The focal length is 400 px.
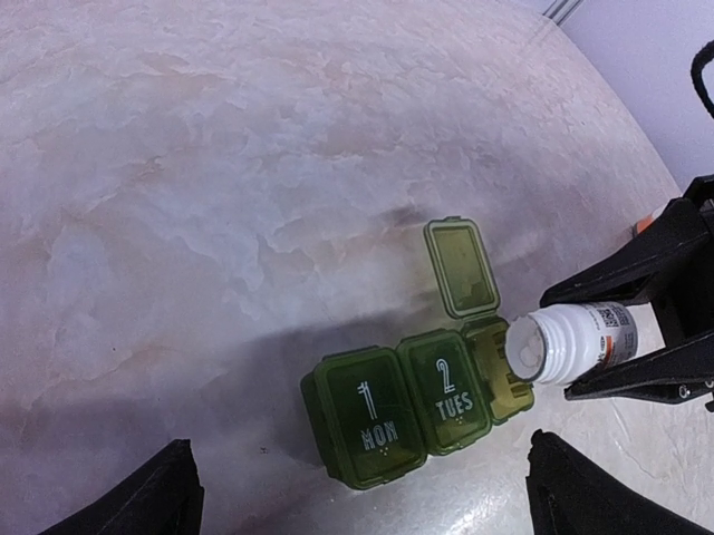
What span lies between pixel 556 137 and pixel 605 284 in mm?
218

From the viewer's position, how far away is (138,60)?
0.523 ft

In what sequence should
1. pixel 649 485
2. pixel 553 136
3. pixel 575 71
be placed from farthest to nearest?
pixel 575 71 → pixel 553 136 → pixel 649 485

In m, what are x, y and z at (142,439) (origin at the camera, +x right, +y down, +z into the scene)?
(-0.067, 0.053, 0.102)

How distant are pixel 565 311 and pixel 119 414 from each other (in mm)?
157

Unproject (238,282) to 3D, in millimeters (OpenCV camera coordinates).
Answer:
(-43, 5, 137)

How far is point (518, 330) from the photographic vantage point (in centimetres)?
13.6

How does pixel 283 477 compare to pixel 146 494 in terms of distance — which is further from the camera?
pixel 283 477

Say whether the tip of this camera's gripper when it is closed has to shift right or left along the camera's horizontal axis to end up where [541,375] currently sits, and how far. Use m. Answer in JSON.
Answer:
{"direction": "right", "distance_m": 0.064}

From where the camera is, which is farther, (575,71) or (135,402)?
(575,71)

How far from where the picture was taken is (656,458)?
0.195 m

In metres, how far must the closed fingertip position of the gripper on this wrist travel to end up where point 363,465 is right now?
0.010

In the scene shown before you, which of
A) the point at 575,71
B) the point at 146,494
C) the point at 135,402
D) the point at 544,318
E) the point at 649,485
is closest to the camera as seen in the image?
the point at 146,494

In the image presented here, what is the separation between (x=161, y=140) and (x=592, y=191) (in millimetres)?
317

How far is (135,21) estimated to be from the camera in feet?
0.557

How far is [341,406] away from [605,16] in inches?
32.08

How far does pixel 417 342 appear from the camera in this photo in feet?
0.421

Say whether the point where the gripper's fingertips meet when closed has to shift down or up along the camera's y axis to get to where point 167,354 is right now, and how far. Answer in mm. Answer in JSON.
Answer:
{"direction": "up", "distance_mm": 22}

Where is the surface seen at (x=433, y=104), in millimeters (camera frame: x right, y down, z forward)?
(48, -106, 237)

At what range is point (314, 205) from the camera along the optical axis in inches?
6.49

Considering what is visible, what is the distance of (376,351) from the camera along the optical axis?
12.1 centimetres

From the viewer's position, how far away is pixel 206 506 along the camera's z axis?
10.1 cm

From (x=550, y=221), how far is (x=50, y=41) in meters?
0.321

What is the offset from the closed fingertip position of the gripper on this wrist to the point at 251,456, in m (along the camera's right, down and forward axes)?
(-0.036, 0.010, 0.020)

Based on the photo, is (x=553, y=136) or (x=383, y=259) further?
(x=553, y=136)

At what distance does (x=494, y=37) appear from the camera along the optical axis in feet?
1.173

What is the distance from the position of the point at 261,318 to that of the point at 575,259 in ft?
0.665
